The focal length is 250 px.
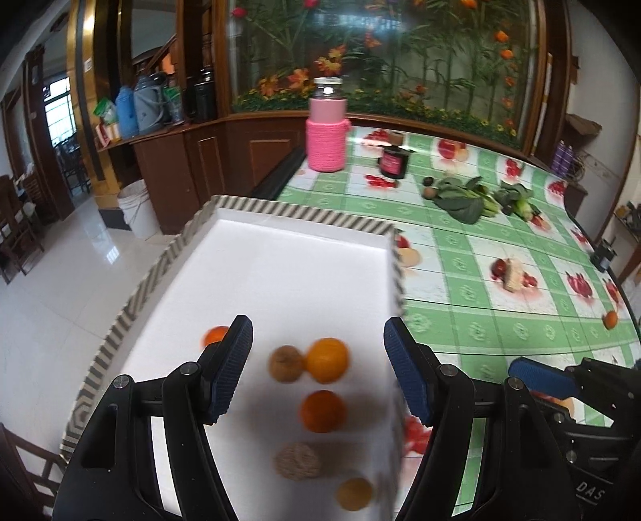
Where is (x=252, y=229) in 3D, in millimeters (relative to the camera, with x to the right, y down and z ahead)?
(-82, -41, 299)

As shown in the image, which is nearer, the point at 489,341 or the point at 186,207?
the point at 489,341

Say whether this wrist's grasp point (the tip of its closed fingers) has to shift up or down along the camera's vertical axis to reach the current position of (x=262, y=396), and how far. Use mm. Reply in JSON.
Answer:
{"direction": "down", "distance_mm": 65}

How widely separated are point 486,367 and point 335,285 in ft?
0.574

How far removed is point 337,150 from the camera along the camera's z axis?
438 mm

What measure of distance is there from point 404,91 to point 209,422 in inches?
57.16

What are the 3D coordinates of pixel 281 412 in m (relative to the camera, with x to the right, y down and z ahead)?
(-0.026, 0.109, 0.153)

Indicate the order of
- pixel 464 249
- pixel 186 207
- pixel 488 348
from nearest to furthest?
pixel 488 348, pixel 464 249, pixel 186 207

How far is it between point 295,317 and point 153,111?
146.3 cm

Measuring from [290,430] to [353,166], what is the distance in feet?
1.590

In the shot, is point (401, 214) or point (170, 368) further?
point (401, 214)

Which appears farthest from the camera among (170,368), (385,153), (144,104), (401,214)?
(144,104)

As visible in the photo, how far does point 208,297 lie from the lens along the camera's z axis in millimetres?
220

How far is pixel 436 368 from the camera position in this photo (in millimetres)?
76

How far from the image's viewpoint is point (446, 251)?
11.78 inches

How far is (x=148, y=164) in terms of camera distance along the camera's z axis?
1.161 meters

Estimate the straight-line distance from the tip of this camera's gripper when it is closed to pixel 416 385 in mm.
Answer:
67

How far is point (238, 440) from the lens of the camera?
0.134m

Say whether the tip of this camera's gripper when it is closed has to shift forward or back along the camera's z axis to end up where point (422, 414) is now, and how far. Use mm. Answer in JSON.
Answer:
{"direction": "back", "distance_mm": 66}

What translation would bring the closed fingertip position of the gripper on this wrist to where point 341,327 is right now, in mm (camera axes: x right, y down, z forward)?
(21, 23, 81)

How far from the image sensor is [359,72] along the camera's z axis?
1.002m

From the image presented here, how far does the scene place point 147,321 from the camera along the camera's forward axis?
0.187 m

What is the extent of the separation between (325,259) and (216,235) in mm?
136

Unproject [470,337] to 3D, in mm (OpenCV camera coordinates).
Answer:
(152, 76, 205)

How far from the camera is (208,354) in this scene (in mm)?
83

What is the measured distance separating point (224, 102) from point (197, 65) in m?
0.372

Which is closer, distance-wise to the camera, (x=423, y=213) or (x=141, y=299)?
(x=141, y=299)
